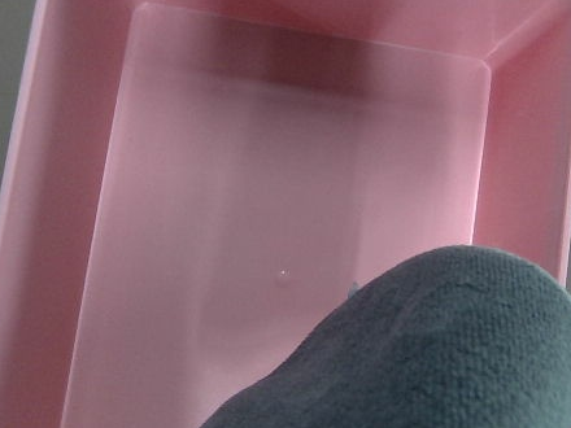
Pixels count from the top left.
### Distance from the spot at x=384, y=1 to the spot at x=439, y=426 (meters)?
Approximately 0.250 m

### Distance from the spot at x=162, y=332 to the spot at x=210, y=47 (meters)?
Approximately 0.173 m

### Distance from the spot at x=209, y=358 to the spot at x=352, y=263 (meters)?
Approximately 0.101 m

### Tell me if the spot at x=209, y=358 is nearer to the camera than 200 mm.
No

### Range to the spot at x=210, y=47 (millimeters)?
Approximately 368 mm

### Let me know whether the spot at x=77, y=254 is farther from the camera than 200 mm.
Yes

